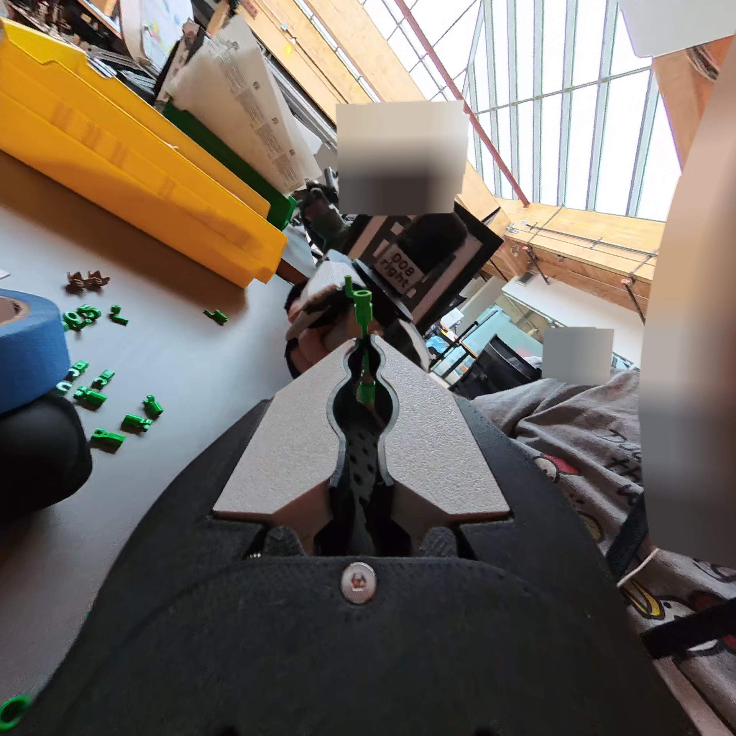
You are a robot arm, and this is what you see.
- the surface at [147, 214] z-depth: 36.1 centimeters
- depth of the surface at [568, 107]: 488.4 centimeters
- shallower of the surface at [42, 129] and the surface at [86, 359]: The surface at [86, 359]
